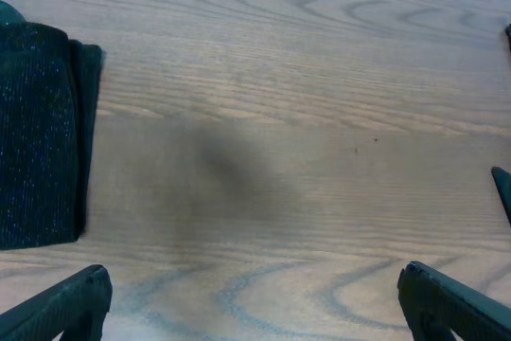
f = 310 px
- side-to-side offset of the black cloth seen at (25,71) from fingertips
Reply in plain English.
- 0.232 metres left or so.
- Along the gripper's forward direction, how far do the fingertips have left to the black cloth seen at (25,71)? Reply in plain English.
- About 0.246 metres, forward only.
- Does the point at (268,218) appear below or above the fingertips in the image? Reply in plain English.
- In the image, the point at (268,218) is above the fingertips.
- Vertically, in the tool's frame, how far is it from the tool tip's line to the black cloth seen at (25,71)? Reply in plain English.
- 0.028 metres up in the wrist view.
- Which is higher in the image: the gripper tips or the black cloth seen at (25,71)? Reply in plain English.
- In the image, the black cloth seen at (25,71) appears higher than the gripper tips.
